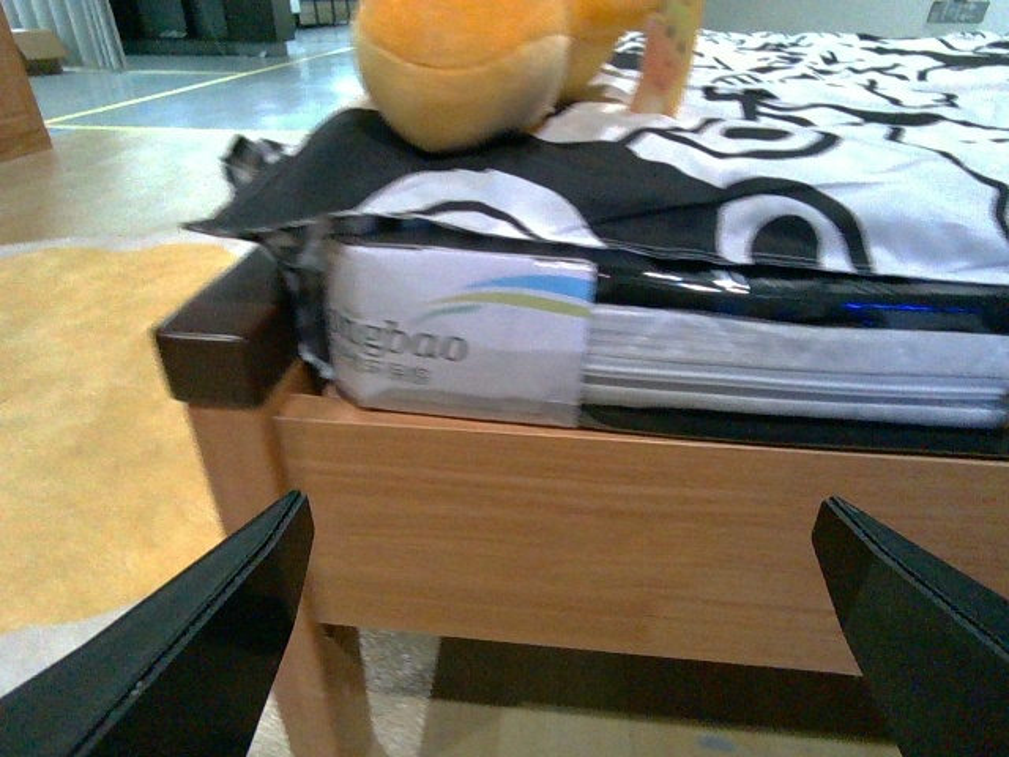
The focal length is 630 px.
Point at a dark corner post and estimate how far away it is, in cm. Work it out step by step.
Location: (230, 338)
Edge pixels: (172, 392), (287, 301)
Apparent size = sqrt((287 - 172)^2 + (392 - 301)^2) = 147 px
Actual size ≈ 6.2 cm
Distance from the camera = focal length * actual size / apparent size = 630 * 6.2 / 147 = 26.6 cm
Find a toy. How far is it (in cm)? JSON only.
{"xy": [472, 65], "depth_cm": 25.9}
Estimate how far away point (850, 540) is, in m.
0.091
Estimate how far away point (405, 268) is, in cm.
25.8
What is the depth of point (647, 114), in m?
0.345
